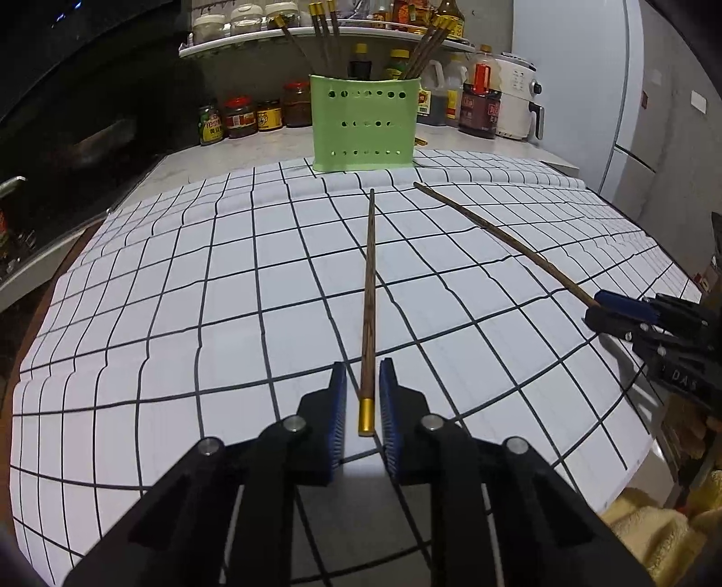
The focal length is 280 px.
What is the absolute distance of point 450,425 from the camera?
75mm

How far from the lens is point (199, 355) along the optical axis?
5.30 inches

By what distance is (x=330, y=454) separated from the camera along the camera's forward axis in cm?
6.9

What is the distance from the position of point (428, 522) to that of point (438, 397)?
0.197ft

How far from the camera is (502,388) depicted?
0.126m

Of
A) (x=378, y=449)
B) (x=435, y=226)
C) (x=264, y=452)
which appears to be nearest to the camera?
(x=264, y=452)

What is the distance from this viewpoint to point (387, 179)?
297 millimetres

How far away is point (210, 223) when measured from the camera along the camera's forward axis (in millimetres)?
235

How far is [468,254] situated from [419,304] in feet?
0.242

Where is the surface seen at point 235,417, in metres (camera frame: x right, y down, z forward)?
(-0.058, 0.053, 0.113)

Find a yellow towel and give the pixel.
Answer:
[654,519]

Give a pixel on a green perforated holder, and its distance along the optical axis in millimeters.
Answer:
(365, 131), 303 millimeters

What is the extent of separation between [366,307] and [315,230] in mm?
101

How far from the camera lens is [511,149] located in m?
0.572

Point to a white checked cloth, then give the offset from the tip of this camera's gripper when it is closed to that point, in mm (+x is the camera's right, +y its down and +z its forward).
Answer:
(180, 316), offset (-118, -27, 24)

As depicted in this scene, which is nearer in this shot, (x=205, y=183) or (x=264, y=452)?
(x=264, y=452)

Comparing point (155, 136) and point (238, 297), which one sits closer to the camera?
point (238, 297)

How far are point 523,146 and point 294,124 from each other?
0.688 meters

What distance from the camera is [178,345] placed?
13.8 centimetres

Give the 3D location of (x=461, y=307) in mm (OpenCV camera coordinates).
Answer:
(63, 2, 165)

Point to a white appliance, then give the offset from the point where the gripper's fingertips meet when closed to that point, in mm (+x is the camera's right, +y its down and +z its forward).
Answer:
(518,104), offset (489, -651, 456)
